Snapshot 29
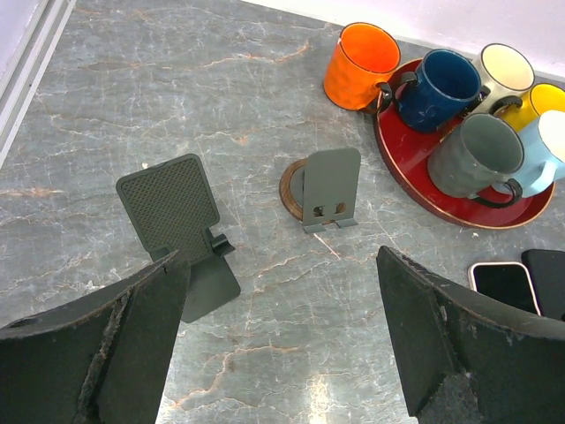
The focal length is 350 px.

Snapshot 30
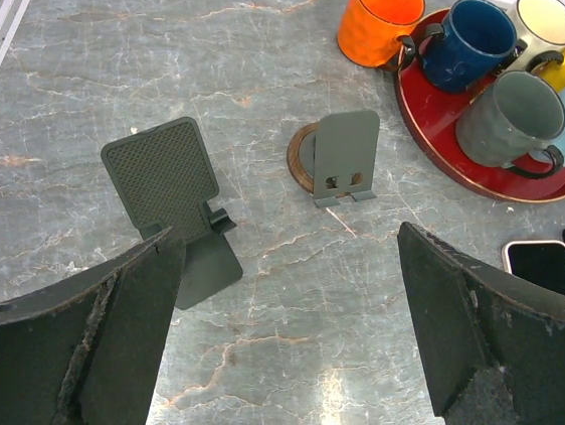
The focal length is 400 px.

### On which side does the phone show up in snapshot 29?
Right

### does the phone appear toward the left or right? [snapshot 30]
Right

